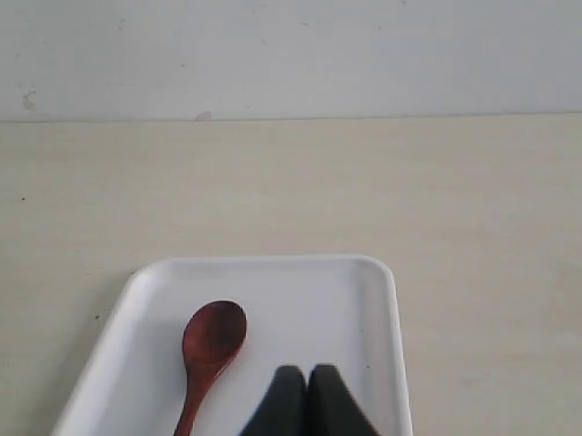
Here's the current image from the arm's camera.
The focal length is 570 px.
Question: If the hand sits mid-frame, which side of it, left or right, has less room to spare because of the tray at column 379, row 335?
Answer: right

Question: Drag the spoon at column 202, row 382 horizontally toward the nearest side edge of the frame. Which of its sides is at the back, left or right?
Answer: right

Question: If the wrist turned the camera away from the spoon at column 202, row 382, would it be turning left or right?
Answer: right

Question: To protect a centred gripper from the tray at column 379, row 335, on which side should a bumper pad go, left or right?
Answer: right

